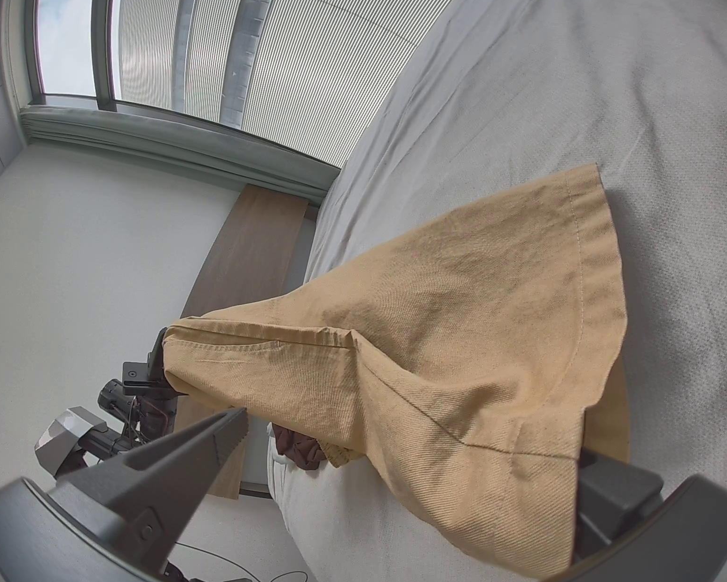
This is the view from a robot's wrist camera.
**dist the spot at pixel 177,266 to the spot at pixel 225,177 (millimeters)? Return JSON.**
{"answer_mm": 589}

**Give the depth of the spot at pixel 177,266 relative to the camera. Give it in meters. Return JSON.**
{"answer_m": 0.992}

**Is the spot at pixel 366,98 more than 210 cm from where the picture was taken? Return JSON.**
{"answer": false}

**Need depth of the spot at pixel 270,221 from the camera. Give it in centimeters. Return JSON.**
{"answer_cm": 124.0}

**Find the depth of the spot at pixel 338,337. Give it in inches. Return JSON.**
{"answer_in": 8.3}

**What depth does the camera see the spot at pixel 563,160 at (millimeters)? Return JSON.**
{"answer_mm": 136}

